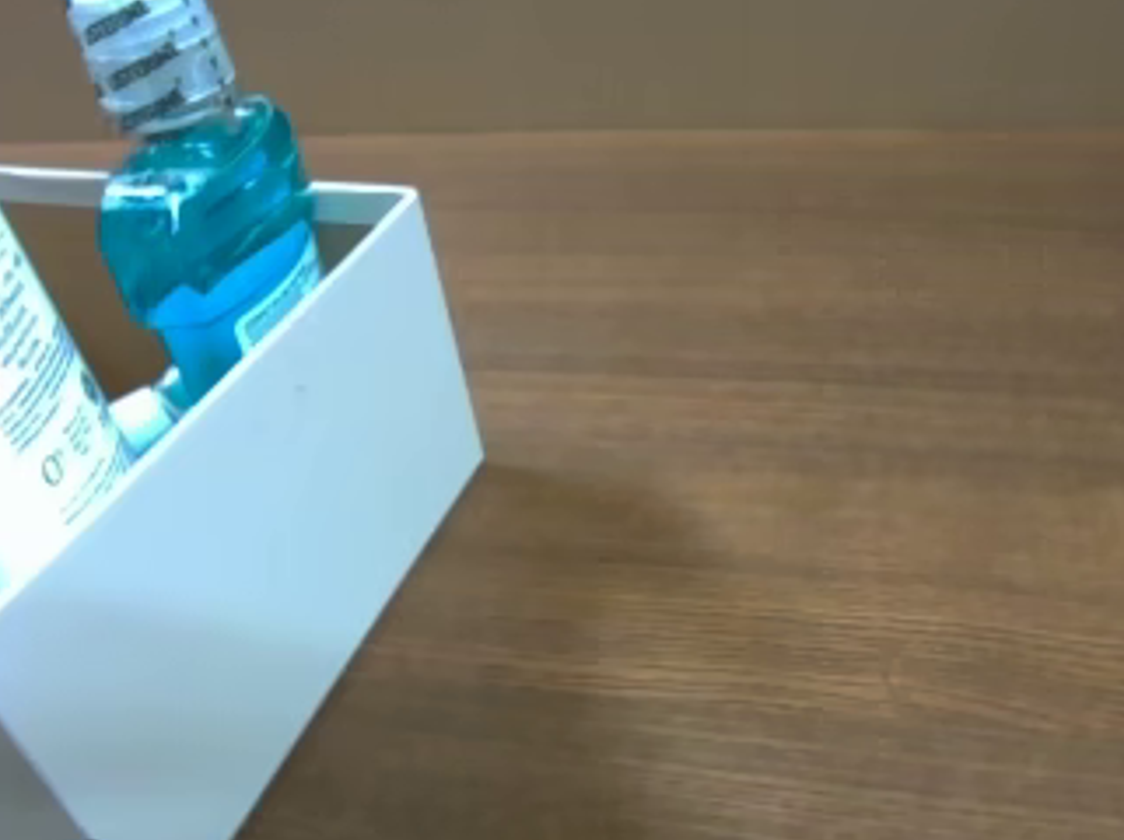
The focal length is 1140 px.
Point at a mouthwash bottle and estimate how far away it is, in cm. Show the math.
Location: (208, 208)
Endpoints: (102, 198), (295, 147)
Size in the image = sqrt((295 - 102)^2 + (198 - 147)^2) = 200 px
Actual size ≈ 5.1 cm
Depth = focal length * actual size / size in the image = 1140 * 5.1 / 200 = 29.1 cm
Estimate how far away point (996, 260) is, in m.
0.479
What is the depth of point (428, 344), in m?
0.348
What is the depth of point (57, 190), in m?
0.367
